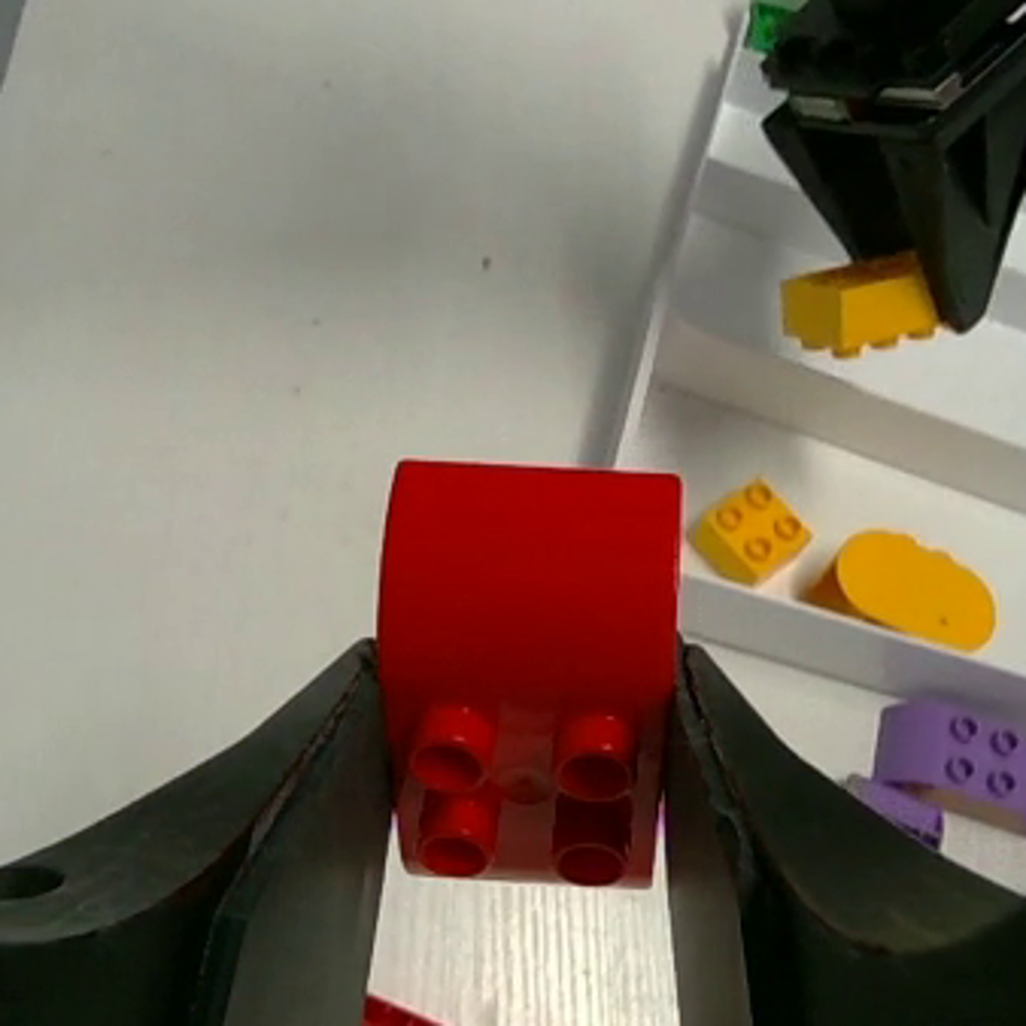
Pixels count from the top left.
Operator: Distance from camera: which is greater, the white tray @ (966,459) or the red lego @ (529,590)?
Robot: The more distant is the white tray.
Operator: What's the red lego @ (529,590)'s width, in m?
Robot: Best guess: 0.031 m.
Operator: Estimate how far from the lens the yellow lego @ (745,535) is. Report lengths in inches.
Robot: 17.6 in, roughly.
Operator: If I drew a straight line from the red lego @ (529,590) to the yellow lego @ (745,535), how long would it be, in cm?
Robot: Roughly 32.9 cm in a straight line.
